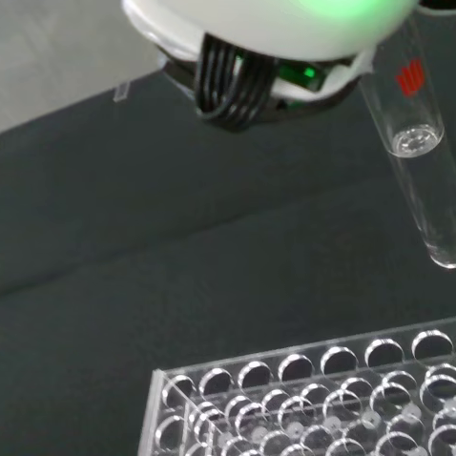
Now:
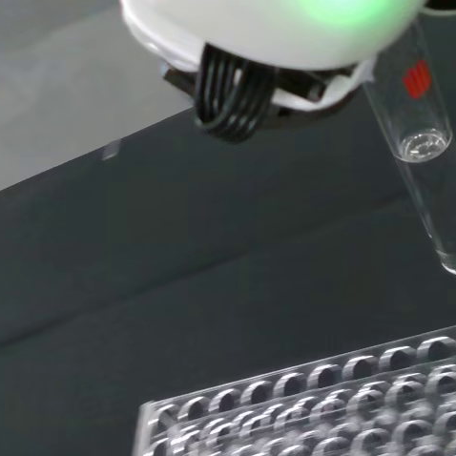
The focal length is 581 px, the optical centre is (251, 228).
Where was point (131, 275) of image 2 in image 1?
[142, 225]
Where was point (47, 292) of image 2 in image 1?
[47, 241]
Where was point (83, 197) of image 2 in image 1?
[91, 140]
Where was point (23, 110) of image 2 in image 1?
[29, 46]
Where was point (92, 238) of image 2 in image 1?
[99, 183]
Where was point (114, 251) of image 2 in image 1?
[123, 199]
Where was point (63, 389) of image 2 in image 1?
[61, 349]
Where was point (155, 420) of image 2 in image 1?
[167, 391]
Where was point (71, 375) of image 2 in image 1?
[70, 334]
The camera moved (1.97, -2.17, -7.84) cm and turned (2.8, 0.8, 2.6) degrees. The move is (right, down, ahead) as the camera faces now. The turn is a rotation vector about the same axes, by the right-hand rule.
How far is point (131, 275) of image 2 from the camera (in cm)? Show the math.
Same point in image 1: (142, 225)
Lens distortion: small
Corrected for the turn = (142, 225) rotated by (-2.8, -0.8, -2.6) degrees = (134, 259)
Parallax in y = 259 - 275 = -16 px
Pixels from centre = 259 - 228 = 31 px
Depth = (focal length · move down - pixels from centre · move ahead) / parallax = (581 · (-2.17) - 31 · (-7.84)) / (-16) = (-1260.77 - (-243.04)) / (-16) = -1017.73 / (-16) = 63.6 cm
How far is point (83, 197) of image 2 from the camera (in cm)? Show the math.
Same point in image 1: (91, 140)
Lens distortion: small
Corrected for the turn = (91, 140) rotated by (-2.8, -0.8, -2.6) degrees = (80, 176)
Parallax in y = 176 - 197 = -21 px
Pixels from centre = 176 - 228 = -52 px
Depth = (focal length · move down - pixels from centre · move ahead) / parallax = (581 · (-2.17) - (-52) · (-7.84)) / (-21) = (-1260.77 - 407.68) / (-21) = -1668.45 / (-21) = 79.5 cm
